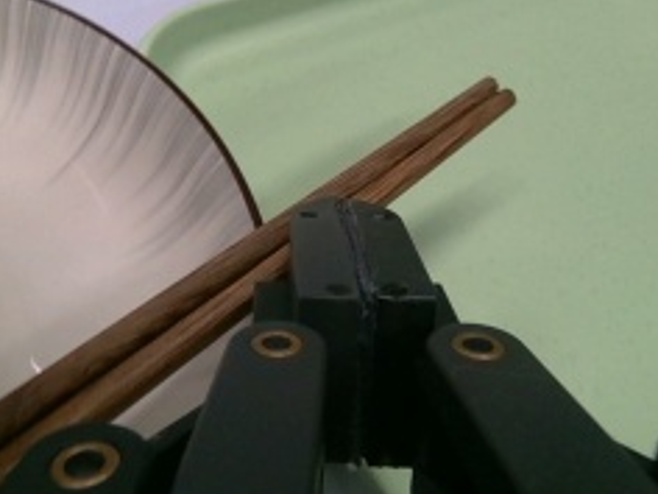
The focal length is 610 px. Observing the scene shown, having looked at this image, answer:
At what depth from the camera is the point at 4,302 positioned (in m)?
0.12

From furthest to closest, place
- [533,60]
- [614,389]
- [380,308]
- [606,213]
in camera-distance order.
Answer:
[533,60] > [606,213] > [614,389] > [380,308]

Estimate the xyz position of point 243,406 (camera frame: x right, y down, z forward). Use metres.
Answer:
(-0.009, 0.016, 0.062)

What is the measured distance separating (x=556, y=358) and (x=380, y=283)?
0.274ft

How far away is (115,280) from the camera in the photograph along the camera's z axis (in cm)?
12.5

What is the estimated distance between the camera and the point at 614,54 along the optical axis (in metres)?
0.21

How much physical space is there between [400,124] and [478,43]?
0.05m

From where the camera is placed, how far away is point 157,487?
0.194ft

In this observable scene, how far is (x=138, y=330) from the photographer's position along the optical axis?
0.09m

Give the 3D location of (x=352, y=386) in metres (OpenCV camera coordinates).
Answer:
(0.003, 0.019, 0.081)

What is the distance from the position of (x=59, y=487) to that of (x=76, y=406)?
0.03 metres

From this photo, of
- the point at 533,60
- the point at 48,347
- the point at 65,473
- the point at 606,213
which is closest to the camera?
the point at 65,473

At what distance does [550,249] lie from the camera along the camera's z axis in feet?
0.54

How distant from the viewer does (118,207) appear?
13.1 centimetres

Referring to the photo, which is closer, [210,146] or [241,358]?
[241,358]

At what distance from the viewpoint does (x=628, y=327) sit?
157mm

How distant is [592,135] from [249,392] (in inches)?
6.33

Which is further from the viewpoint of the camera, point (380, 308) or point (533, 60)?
point (533, 60)

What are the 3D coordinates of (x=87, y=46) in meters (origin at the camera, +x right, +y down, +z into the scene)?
(-0.054, -0.045, 0.130)

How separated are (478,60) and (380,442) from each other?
0.15 meters

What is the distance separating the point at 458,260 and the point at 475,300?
1.1cm

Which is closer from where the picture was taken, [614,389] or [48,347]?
[48,347]

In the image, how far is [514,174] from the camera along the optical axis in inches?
6.90
